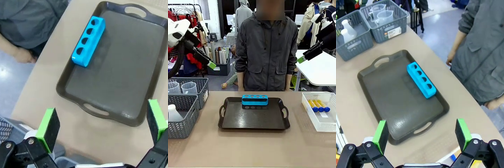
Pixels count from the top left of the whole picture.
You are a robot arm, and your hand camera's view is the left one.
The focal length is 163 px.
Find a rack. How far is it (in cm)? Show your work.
Location: (88, 41)
Edge pixels: (78, 64), (99, 17)
Span in pixels = sqrt((99 - 78)**2 + (64 - 17)**2) = 51 px
Physical span ~ 17.2 cm
Distance from the camera = focal length * physical span / span in pixels = 163 * 17.2 / 51 = 55.0 cm
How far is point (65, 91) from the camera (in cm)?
51.7
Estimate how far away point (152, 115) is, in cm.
11.2
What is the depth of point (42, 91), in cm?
53.7
